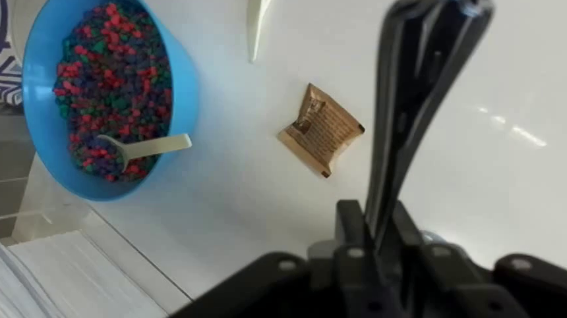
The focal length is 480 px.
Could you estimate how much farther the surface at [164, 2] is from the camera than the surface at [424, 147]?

Roughly 9.9 cm.

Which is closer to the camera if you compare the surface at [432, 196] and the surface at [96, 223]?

The surface at [432, 196].

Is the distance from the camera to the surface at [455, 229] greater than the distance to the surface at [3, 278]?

Nope.

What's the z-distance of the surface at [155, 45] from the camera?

Roughly 38.8 cm.

